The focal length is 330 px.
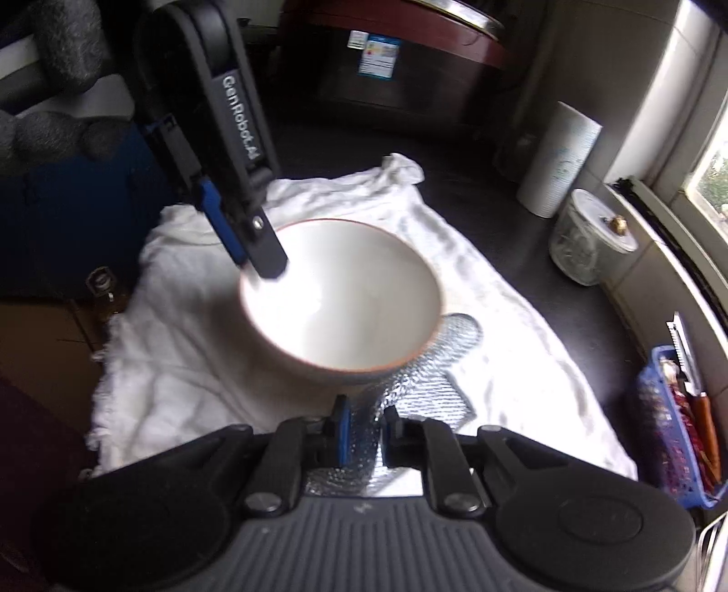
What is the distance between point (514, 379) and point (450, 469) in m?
0.205

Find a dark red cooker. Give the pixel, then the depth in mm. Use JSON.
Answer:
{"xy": [410, 59], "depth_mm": 373}

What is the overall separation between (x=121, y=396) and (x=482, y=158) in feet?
2.097

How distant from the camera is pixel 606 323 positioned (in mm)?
333

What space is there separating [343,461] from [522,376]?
0.203 m

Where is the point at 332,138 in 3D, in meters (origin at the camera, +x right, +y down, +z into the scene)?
(-0.046, -0.276, 0.457)

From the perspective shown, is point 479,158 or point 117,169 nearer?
point 479,158

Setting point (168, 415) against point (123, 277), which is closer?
point (168, 415)

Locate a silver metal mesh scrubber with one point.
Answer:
(432, 387)

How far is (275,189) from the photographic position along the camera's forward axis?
329mm

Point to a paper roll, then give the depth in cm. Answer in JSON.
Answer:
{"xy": [558, 160], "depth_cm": 39.0}

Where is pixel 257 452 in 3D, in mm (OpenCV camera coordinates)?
(-29, 36, 87)

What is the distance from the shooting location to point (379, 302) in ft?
0.690

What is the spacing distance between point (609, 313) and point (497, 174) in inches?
12.33

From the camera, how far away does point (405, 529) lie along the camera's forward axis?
0.049 meters

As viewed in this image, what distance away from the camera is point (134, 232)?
81.5 centimetres

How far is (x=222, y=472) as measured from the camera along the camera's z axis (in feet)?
0.215

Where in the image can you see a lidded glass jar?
(587, 246)

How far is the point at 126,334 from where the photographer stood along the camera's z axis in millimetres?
203

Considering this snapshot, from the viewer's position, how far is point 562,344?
0.290 m

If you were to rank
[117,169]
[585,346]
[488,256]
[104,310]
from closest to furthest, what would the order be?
[585,346] → [488,256] → [117,169] → [104,310]

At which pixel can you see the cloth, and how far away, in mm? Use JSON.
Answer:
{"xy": [182, 355], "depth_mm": 204}

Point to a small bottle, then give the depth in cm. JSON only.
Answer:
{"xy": [103, 292], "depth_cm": 84.6}
